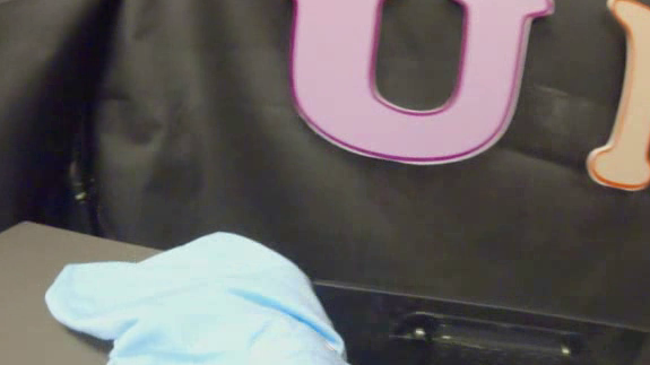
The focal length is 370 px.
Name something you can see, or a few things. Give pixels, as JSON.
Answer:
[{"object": "light blue shirt", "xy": [199, 354]}]

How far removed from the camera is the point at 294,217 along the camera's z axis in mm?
501

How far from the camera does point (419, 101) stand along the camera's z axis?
16.33 inches

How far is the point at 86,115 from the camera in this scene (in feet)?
1.410

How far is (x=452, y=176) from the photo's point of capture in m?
0.435

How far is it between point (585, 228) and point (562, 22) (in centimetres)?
31.4

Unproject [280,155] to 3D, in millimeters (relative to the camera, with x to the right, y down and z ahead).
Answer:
(-56, -41, 476)

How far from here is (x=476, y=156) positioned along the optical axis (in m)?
0.420

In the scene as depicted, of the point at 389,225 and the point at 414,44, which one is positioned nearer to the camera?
the point at 414,44

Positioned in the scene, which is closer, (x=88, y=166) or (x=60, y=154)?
(x=60, y=154)

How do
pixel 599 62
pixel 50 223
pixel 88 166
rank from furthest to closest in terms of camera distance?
pixel 88 166 → pixel 50 223 → pixel 599 62

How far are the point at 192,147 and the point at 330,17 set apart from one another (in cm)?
26.4

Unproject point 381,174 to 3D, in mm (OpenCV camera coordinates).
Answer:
(69, -13, 455)

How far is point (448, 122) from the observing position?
0.412 m

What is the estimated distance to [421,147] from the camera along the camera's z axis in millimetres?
430

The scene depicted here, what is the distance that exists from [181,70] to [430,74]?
310 mm

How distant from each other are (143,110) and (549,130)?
1.699 feet

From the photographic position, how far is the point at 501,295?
47.0 centimetres
